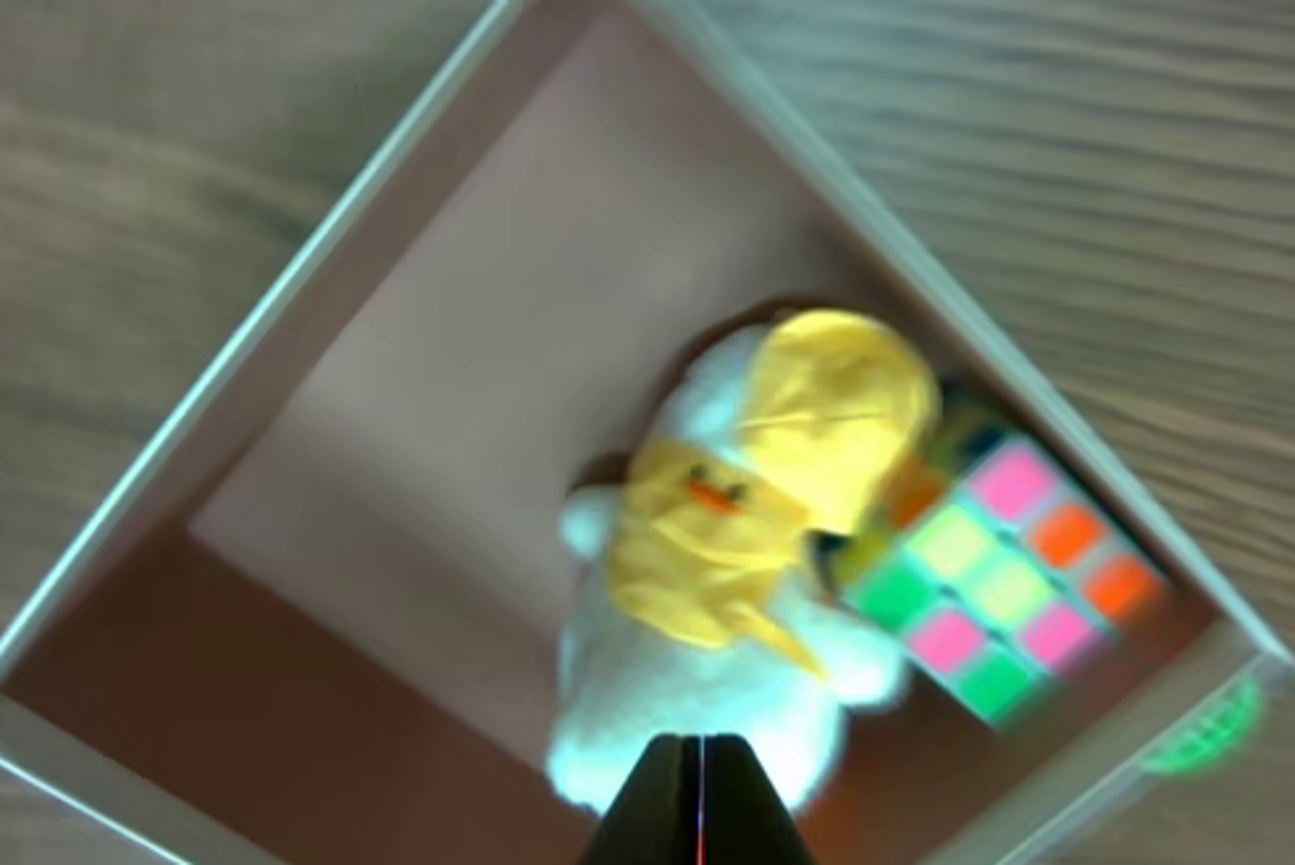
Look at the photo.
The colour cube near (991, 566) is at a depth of 19.8 centimeters.
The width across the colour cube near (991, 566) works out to 6.3 centimeters.
